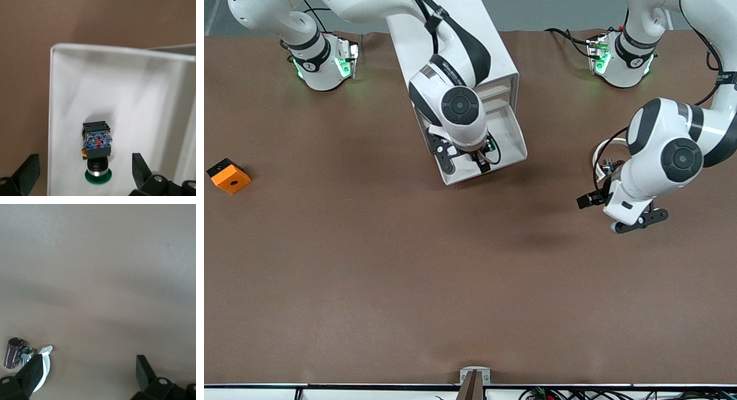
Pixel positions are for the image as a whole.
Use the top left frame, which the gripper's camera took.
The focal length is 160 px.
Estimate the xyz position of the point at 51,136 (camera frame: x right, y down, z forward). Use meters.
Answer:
(-0.061, 0.051, 0.208)

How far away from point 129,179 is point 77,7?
29.6 centimetres

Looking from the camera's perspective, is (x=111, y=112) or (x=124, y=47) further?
(x=124, y=47)

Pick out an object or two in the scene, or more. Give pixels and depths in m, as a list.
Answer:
- button (97, 153): 0.190 m

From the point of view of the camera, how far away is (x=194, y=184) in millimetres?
95

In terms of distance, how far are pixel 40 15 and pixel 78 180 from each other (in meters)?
0.262

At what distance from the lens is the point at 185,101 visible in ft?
0.749

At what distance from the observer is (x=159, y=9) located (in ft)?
0.904

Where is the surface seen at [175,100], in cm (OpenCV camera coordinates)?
(11.9, 0.3, 24.3)

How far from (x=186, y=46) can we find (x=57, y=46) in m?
0.143

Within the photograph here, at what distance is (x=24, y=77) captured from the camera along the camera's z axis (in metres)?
0.261

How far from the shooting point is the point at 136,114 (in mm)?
239

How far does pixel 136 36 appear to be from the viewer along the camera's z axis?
280mm

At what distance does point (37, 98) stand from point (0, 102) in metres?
0.060

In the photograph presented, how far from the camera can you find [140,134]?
0.252 meters

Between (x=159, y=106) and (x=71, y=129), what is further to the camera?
(x=159, y=106)

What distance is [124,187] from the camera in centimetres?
26.9

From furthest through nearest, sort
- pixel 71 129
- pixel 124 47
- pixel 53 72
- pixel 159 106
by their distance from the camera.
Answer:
pixel 124 47 > pixel 159 106 > pixel 71 129 > pixel 53 72
